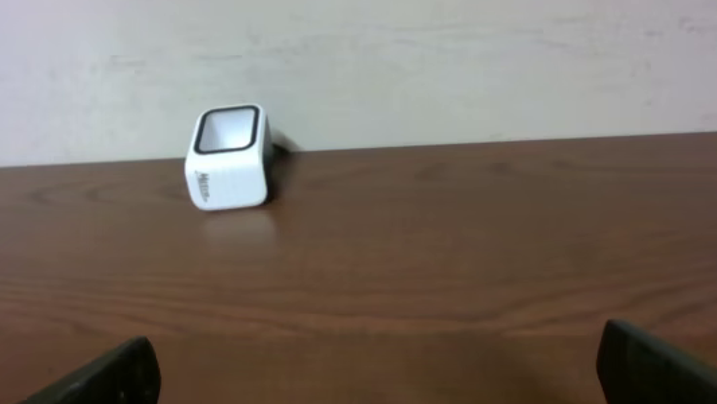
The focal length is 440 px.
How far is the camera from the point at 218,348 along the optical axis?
1.072 feet

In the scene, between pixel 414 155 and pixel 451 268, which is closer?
pixel 451 268

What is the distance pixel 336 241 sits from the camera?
0.432m

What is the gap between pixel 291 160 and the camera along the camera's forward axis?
61.5 centimetres

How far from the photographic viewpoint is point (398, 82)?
564 mm

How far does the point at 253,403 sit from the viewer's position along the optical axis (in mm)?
282

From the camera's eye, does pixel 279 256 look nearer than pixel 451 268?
No

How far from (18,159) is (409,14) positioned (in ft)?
2.090

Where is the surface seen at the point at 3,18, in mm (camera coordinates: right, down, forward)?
(-464, -240, 579)

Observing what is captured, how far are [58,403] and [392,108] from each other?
0.546 metres

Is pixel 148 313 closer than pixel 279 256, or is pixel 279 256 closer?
pixel 148 313

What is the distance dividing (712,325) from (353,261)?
0.276 metres

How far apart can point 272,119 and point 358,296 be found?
33.6cm

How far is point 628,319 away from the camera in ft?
1.010

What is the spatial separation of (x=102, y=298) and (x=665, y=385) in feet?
1.399

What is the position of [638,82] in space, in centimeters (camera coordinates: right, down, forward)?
(35.3, -15.0, 54.1)

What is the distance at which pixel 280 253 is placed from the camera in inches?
16.65

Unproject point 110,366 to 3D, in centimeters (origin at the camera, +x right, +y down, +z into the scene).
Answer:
(-4.6, 3.1, 8.1)

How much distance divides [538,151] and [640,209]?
0.161 meters

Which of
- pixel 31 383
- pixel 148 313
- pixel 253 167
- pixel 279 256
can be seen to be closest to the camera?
pixel 31 383

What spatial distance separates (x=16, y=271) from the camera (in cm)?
44.1

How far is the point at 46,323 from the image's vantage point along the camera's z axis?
368 mm

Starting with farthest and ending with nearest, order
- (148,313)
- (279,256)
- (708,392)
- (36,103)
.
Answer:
(36,103) > (279,256) > (148,313) > (708,392)
